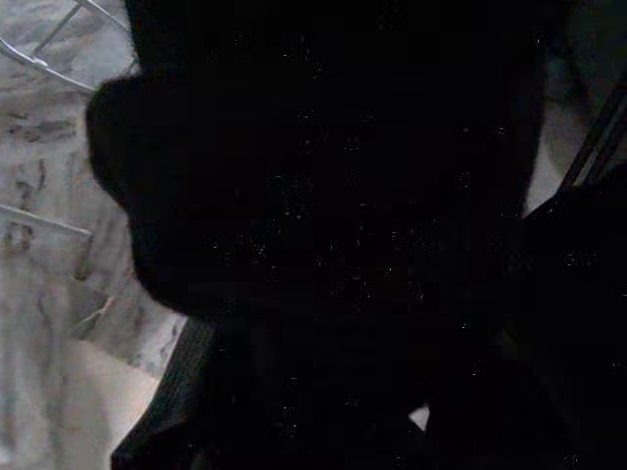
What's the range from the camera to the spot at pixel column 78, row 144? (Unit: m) Roughly 0.91 m.
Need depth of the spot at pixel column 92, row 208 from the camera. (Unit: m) It's roughly 0.85 m from the lens.
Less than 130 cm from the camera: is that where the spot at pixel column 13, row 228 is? yes
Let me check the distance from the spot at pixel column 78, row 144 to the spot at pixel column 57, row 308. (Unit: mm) They're about 385 mm apart.
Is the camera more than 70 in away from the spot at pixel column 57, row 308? no
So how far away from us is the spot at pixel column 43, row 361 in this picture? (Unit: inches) 28 in, roughly.
